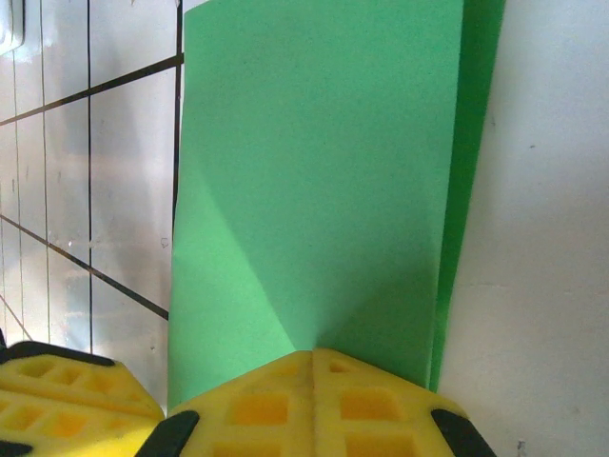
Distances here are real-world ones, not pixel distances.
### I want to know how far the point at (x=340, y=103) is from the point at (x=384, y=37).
1.5 cm

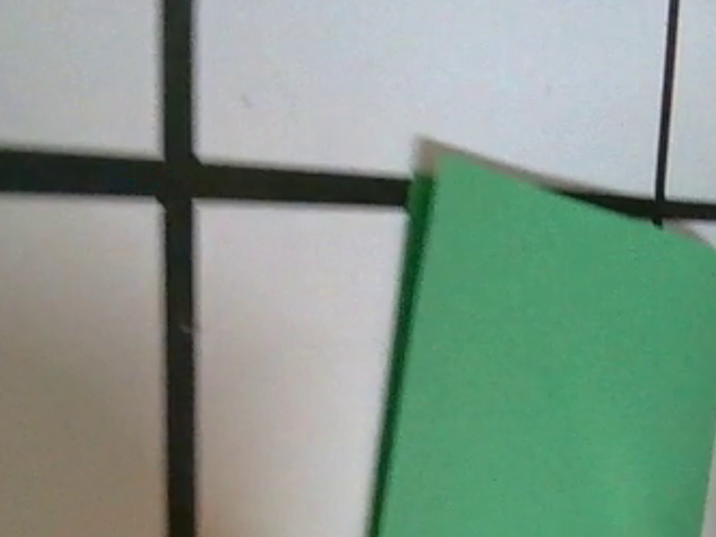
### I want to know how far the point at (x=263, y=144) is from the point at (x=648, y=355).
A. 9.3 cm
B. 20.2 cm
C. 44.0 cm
A

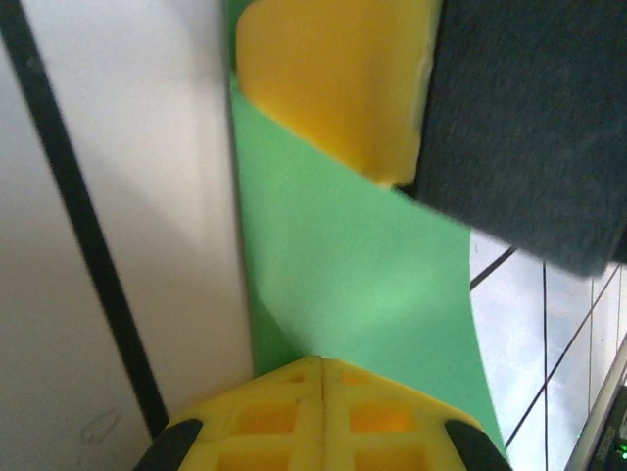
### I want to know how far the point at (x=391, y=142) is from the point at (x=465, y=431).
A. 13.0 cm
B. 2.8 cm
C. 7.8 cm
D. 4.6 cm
D

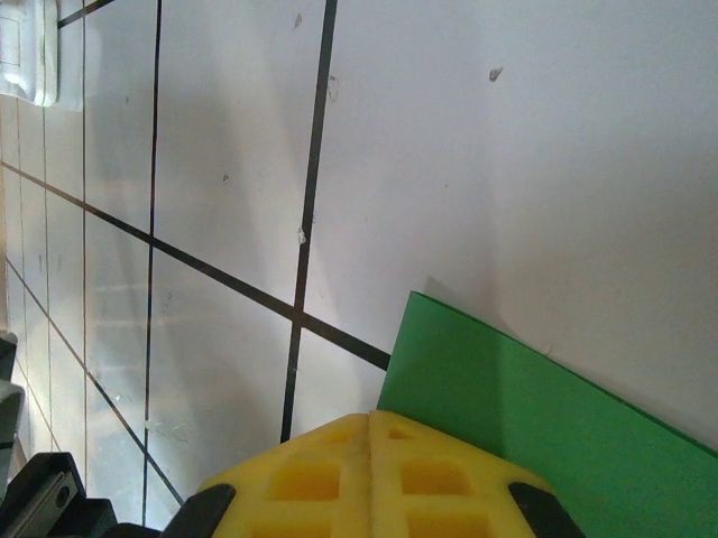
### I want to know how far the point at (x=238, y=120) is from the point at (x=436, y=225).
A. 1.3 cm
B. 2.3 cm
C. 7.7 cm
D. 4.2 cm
C

